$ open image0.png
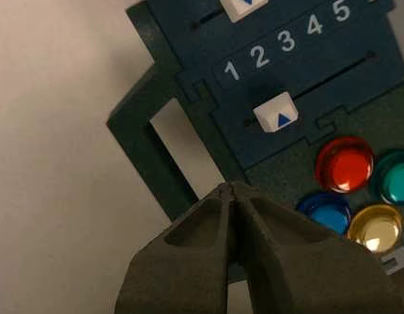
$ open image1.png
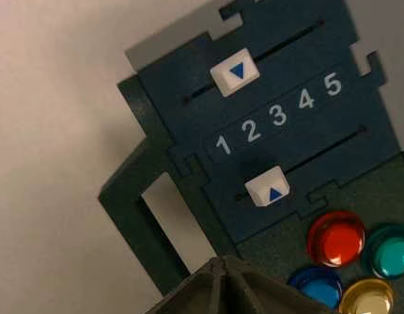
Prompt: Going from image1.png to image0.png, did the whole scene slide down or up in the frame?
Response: Up

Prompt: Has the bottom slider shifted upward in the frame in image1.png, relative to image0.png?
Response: No

